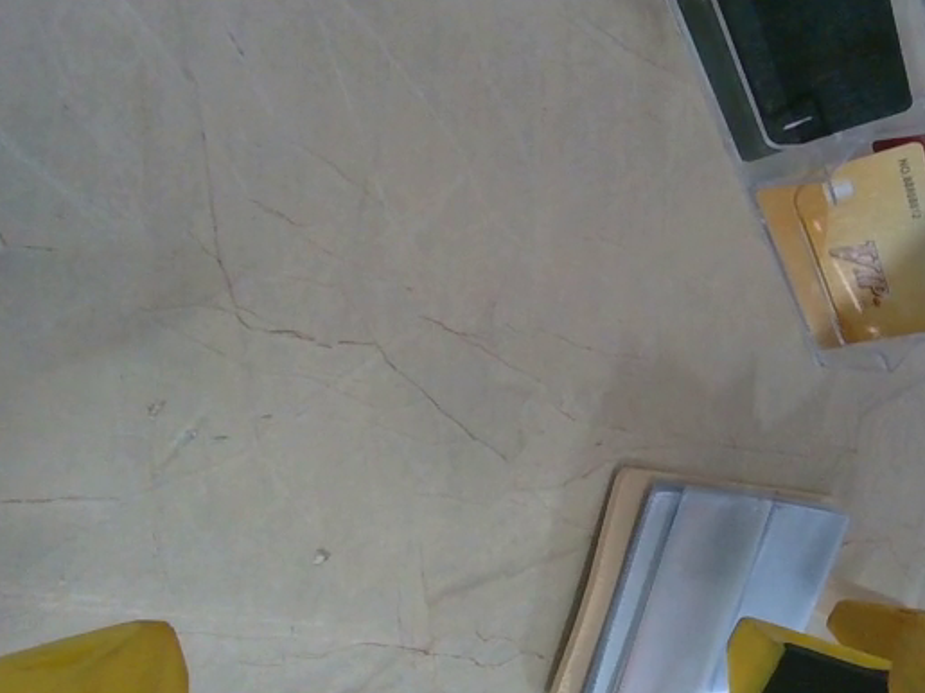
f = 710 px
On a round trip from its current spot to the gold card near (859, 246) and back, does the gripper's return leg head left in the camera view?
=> Yes
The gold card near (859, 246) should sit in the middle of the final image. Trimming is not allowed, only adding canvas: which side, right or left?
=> Right
